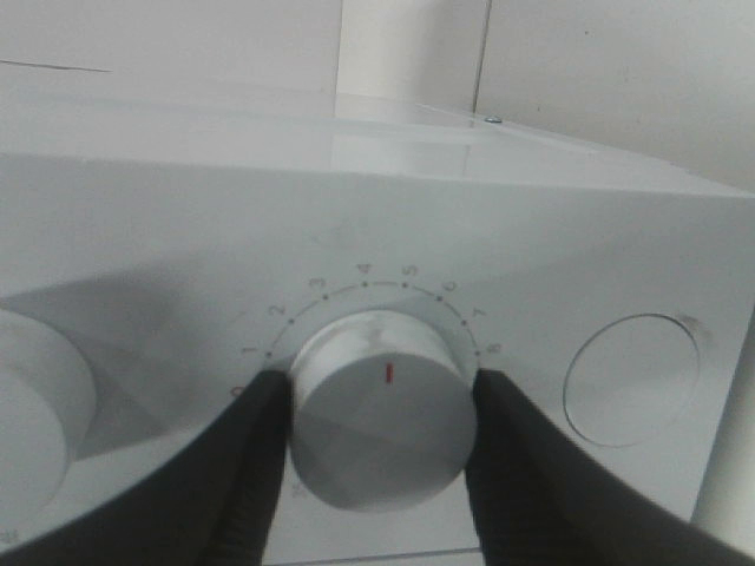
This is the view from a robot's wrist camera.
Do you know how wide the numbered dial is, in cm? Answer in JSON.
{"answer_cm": 3.4}
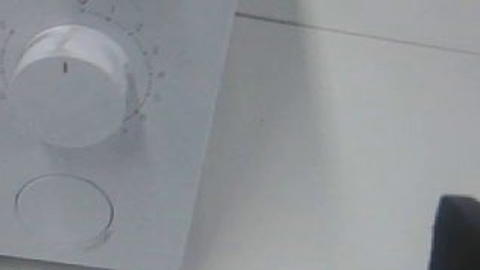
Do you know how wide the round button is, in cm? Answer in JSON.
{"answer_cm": 3.3}
